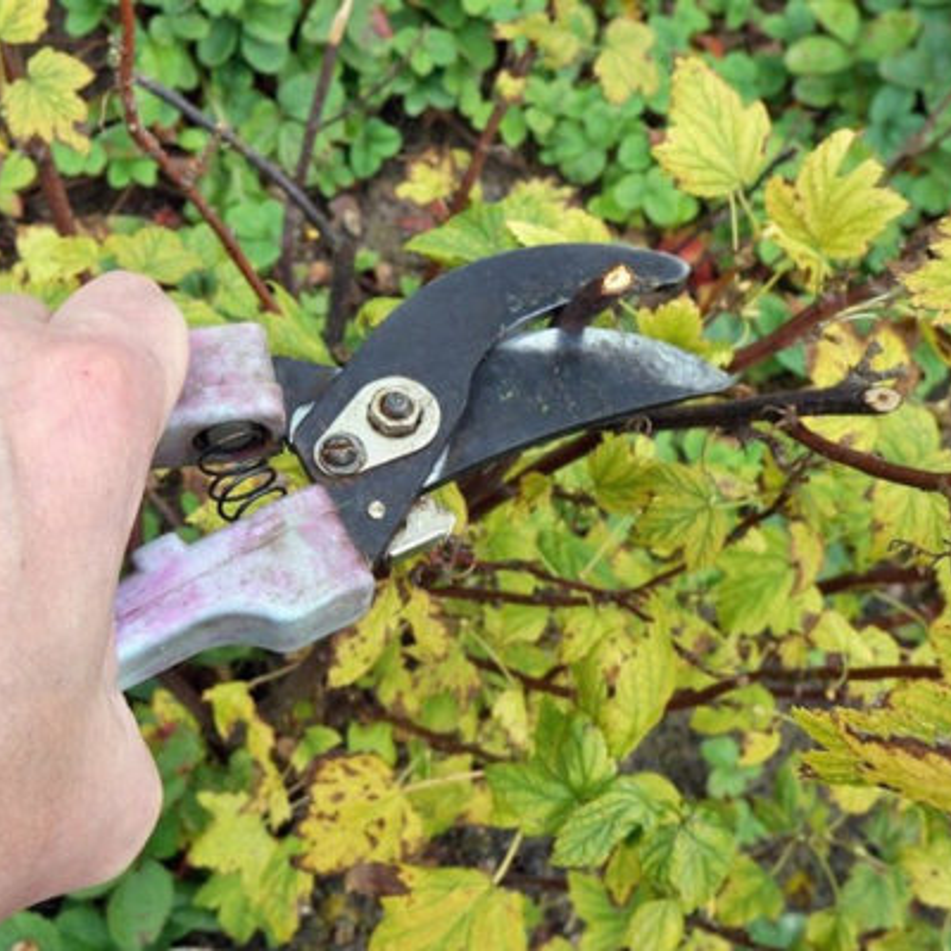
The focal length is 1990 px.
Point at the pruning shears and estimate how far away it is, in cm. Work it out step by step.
Position in the image: (386, 441)
Edge pixels: (115, 612), (676, 260)
Span in pixels = sqrt((676 - 115)^2 + (612 - 260)^2) = 662 px
Actual span: about 11.9 cm
Distance = focal length * actual span / span in pixels = 1990 * 11.9 / 662 = 35.8 cm
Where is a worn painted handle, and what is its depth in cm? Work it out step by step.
Position in the image: (241, 588)
Edge pixels: (117, 628), (360, 552)
Span in pixels = sqrt((360 - 117)^2 + (628 - 552)^2) = 255 px
Actual span: about 4.4 cm
Distance = focal length * actual span / span in pixels = 1990 * 4.4 / 255 = 34.3 cm
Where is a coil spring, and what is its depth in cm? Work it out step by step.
Position in the image: (238, 467)
Edge pixels: (224, 424), (248, 509)
Span in pixels = sqrt((248 - 224)^2 + (509 - 424)^2) = 88 px
Actual span: about 1.6 cm
Distance = focal length * actual span / span in pixels = 1990 * 1.6 / 88 = 36.2 cm
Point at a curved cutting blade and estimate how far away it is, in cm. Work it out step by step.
Position in the image: (455, 360)
Edge pixels: (322, 483), (626, 246)
Span in pixels = sqrt((626 - 322)^2 + (483 - 246)^2) = 385 px
Actual span: about 7.1 cm
Distance = focal length * actual span / span in pixels = 1990 * 7.1 / 385 = 36.7 cm
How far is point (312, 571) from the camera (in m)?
0.343
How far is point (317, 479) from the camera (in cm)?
36.0
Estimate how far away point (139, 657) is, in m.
0.339
